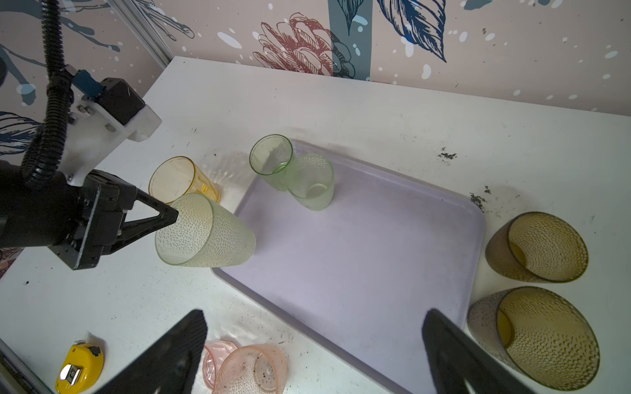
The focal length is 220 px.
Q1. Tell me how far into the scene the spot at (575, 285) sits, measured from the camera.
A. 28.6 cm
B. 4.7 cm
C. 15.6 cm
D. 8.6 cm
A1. A

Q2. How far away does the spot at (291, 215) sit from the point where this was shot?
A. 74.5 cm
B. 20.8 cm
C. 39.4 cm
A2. C

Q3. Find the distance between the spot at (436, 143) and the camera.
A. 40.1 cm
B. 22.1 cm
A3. A

